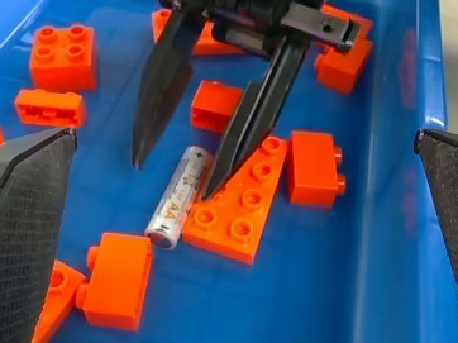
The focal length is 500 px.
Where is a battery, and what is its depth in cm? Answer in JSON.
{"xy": [163, 230], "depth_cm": 20.0}
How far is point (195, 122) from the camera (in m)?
0.247
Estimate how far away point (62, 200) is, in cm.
9.5
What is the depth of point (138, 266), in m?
0.188
